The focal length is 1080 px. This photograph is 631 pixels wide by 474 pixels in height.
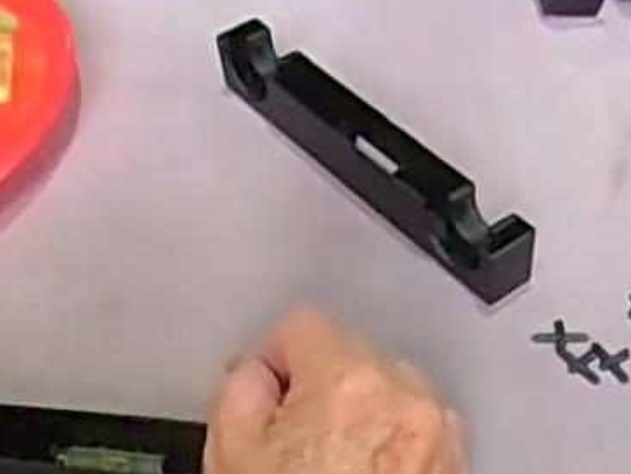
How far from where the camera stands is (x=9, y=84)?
0.566 metres

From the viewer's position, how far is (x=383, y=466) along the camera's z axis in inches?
12.64

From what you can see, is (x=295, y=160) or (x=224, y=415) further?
(x=295, y=160)

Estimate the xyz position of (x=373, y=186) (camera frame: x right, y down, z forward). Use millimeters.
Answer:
(26, -22, 475)

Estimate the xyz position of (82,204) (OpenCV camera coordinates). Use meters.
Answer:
(-0.104, -0.014, 0.494)

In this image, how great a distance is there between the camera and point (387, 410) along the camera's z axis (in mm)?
324

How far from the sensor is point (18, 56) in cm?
58.0

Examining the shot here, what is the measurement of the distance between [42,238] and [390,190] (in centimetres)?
15.4

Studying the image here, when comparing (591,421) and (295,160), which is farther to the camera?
(295,160)

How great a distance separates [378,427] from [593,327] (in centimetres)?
13.5

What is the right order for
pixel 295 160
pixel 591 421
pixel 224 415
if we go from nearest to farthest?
pixel 224 415 < pixel 591 421 < pixel 295 160

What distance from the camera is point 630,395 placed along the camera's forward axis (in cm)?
40.6

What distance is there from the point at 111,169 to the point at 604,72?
247 millimetres

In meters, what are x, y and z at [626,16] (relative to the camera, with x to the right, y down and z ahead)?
(0.162, -0.114, 0.564)

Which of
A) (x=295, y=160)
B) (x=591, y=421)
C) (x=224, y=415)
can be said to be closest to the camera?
(x=224, y=415)

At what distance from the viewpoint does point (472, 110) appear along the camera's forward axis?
1.759 feet

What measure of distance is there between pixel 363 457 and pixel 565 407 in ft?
0.389

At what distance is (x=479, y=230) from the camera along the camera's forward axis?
44.2cm

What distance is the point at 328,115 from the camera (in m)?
0.501

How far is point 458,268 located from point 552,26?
190 millimetres

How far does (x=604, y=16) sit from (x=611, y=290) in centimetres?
19.5

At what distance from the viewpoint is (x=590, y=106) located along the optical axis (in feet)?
1.707
